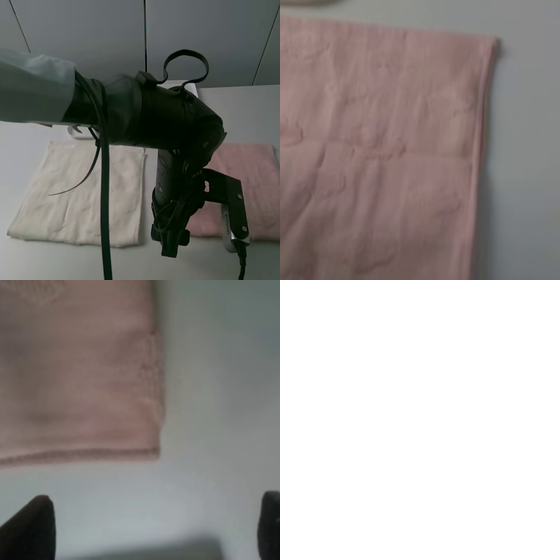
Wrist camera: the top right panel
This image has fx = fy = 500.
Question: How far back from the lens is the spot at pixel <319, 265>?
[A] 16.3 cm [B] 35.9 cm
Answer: [B] 35.9 cm

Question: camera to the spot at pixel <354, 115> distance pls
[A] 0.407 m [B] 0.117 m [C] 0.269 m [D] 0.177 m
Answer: [A] 0.407 m

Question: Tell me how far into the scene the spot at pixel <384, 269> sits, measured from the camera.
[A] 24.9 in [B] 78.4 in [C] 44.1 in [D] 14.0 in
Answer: [D] 14.0 in

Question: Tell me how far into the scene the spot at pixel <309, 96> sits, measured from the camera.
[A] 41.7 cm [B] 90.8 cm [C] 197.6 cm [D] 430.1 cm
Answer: [A] 41.7 cm

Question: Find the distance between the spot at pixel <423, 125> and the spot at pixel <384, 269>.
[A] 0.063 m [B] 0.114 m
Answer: [B] 0.114 m

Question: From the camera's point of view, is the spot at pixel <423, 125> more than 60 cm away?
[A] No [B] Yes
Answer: [A] No

